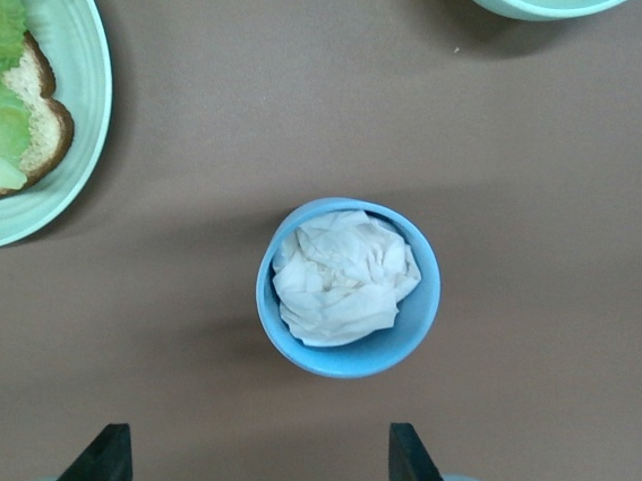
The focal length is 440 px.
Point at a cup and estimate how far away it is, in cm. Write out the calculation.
Position in the image: (384, 348)
Endpoints: (263, 255), (432, 323)
Span in pixels = √((432 − 263)² + (323 − 255)²) = 182 px
Physical span ≈ 8.1 cm
Depth = focal length × physical span ÷ span in pixels = 440 × 8.1 ÷ 182 = 19.6 cm
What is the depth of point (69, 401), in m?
0.308
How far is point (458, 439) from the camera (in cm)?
33.0
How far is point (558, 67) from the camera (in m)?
0.267
